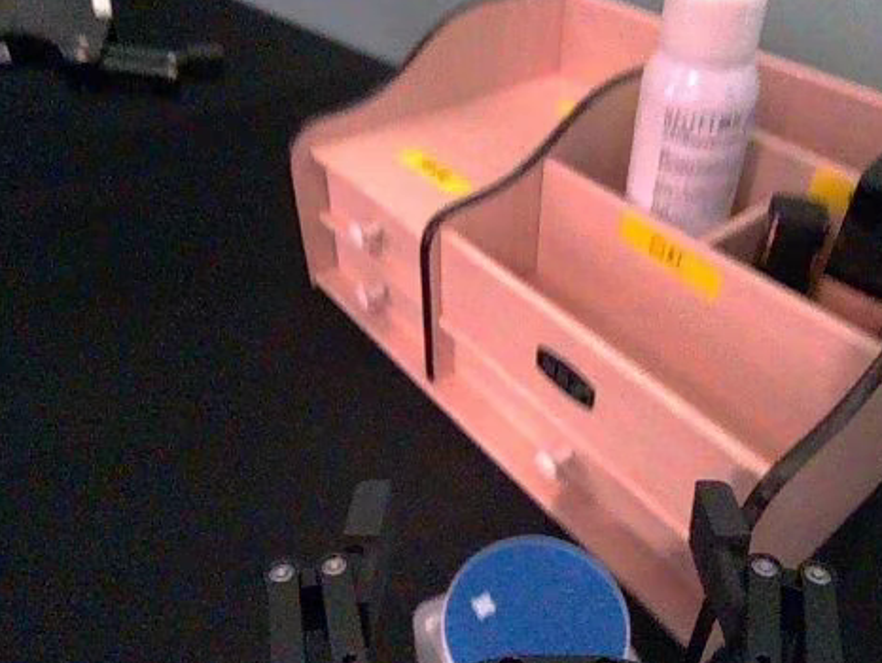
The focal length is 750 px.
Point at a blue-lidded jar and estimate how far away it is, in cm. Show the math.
Pixel: (525, 607)
Edge pixels: (417, 609), (620, 595)
Apparent size = √((620 − 417)² + (609 − 595)²) = 203 px
Real size ≈ 6.3 cm
Distance from the camera = focal length × real size / apparent size = 750 × 6.3 / 203 = 23.3 cm
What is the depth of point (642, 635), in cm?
26.8
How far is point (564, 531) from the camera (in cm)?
30.0
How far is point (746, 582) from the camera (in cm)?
13.5
